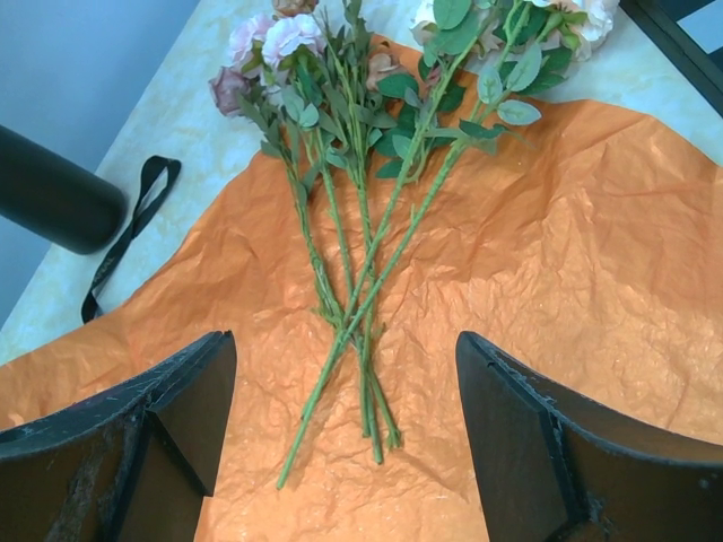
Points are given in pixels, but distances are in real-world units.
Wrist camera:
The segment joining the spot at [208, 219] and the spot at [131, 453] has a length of 18.6 inches.
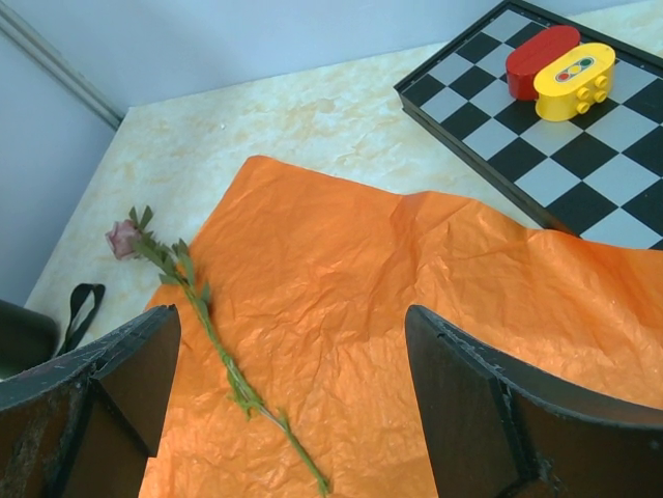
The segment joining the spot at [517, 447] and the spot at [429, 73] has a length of 19.3 inches.
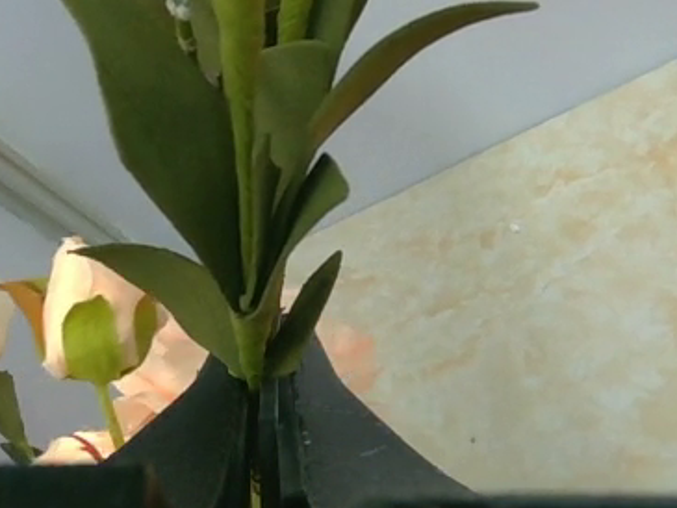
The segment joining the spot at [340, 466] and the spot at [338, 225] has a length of 27.8 inches.
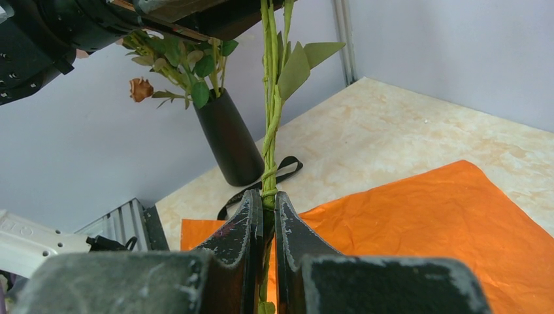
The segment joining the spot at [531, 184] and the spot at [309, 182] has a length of 14.7 inches.
